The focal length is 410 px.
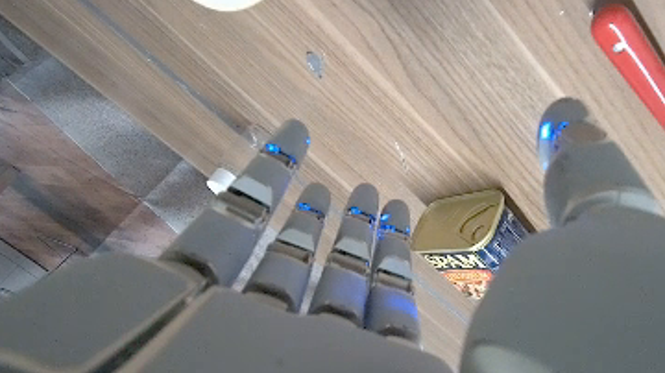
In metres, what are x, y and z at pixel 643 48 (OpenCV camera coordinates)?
(0.143, -0.059, 0.169)

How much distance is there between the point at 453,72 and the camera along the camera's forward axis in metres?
0.26

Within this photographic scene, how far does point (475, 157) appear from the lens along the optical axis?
0.31 m

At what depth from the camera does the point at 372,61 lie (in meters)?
0.30

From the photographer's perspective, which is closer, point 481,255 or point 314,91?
point 481,255

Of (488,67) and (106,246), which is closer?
(488,67)

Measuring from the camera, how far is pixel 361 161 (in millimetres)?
417

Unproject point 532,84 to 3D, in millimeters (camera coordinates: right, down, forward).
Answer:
(121, -57, 233)

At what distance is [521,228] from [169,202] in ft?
1.94

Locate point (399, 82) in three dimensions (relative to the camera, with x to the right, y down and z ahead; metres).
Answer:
(0.052, -0.071, 0.302)

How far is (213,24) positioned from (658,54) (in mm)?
346

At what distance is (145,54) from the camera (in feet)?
1.73

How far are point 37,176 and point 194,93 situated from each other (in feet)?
1.09

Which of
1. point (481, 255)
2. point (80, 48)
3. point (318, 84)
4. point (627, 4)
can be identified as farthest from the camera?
point (80, 48)

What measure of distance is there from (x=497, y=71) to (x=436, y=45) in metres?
0.04

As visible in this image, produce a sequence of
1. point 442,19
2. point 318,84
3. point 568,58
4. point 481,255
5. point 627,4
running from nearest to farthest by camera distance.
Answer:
point 627,4 → point 568,58 → point 442,19 → point 481,255 → point 318,84

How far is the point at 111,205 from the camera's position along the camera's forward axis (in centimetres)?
71.1

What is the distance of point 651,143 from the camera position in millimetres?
209

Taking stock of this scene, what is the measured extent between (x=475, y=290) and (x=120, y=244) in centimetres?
55.7

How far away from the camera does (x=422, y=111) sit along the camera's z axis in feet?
1.02

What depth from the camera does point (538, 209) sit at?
307 millimetres

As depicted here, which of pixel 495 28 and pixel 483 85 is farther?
pixel 483 85

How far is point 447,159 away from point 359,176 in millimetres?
128
